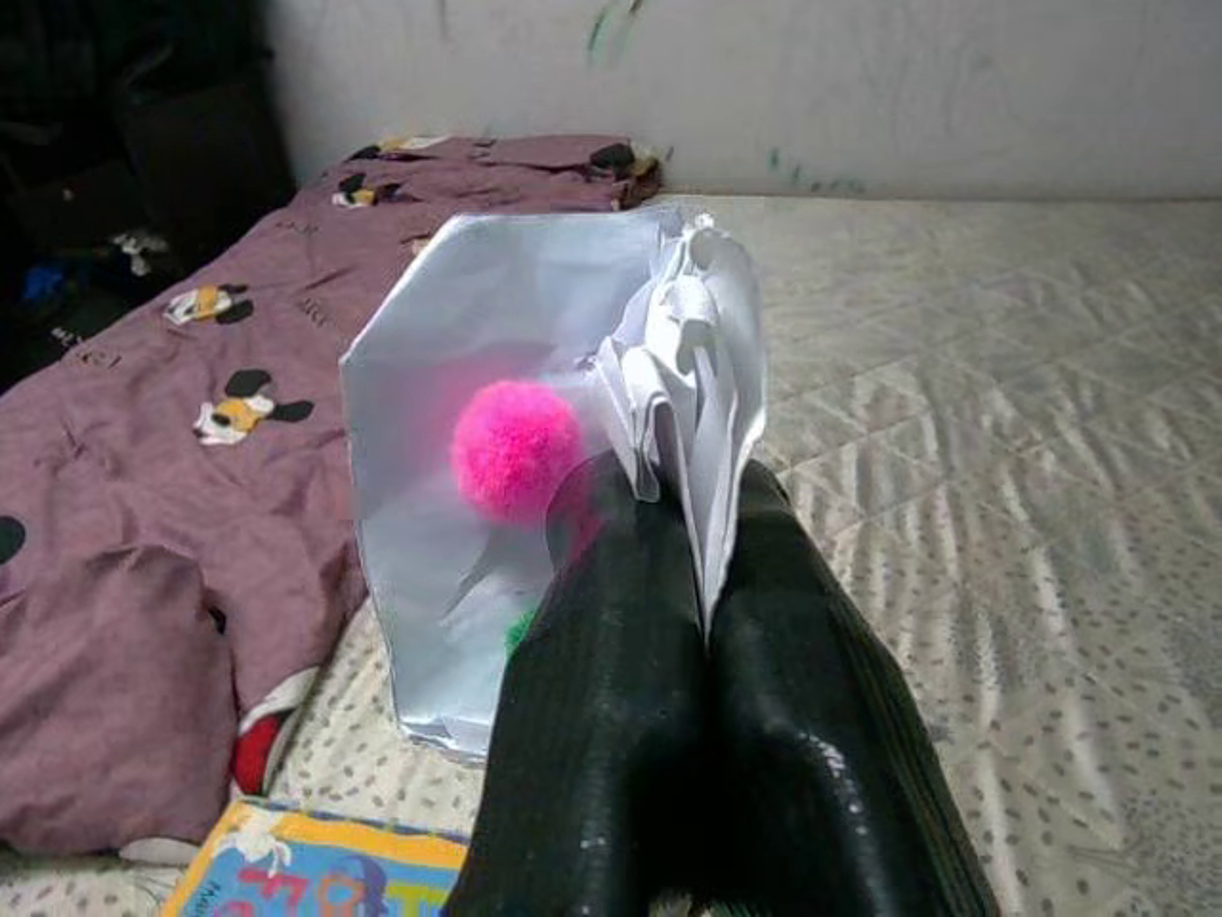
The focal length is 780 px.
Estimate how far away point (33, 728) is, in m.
0.473
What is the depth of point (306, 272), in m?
1.125
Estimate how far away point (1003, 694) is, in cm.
51.5
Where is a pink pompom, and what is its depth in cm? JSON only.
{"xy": [512, 446], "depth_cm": 10.9}
